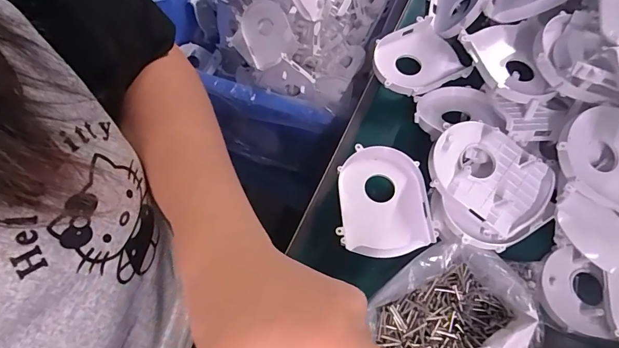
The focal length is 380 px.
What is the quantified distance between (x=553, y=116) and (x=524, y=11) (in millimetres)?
87

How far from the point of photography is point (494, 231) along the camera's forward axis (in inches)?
10.02

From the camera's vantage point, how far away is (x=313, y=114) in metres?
0.502

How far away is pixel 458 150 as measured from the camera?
0.264 metres

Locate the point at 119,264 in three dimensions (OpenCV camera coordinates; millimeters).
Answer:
(-105, 50, 211)

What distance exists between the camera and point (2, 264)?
0.551ft

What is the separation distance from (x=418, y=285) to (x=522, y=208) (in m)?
0.089

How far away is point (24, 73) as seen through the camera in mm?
165

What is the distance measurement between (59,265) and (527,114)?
311mm

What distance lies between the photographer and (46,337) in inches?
7.39

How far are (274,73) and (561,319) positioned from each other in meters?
0.423

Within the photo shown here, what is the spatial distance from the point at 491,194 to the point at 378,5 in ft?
1.615

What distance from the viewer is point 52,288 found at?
0.183 metres

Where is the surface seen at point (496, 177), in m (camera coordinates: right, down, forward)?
(0.131, 0.002, 0.260)

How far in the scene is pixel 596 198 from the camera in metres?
0.245

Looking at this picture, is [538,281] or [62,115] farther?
[538,281]

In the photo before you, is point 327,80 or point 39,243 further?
point 327,80

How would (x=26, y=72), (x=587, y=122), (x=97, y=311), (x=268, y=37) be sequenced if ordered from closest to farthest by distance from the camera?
(x=26, y=72)
(x=97, y=311)
(x=587, y=122)
(x=268, y=37)

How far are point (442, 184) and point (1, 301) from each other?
252mm

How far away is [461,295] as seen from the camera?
267 mm

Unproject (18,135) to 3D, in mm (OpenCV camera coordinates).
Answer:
(-123, -16, 162)

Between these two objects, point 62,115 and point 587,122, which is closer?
point 62,115

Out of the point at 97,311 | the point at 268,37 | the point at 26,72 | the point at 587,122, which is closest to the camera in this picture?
the point at 26,72
